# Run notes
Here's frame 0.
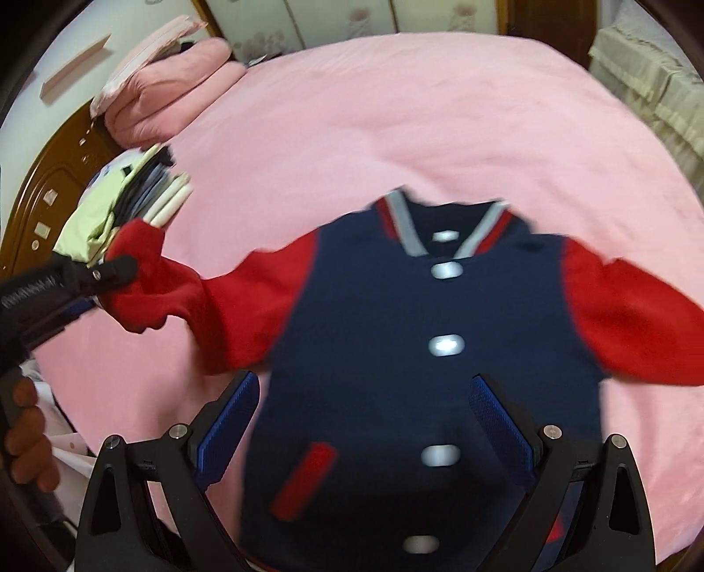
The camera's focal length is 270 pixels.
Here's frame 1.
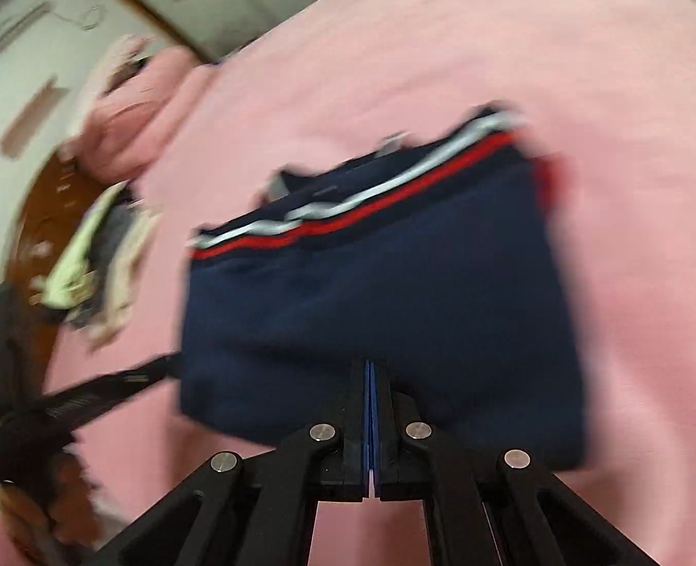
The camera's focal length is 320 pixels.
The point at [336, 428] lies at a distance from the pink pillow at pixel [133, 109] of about 1.694 m.
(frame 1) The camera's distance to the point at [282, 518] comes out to 0.049 m.
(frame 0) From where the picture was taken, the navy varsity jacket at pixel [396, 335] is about 0.240 m away.
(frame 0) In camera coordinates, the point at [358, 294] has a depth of 0.266 m.
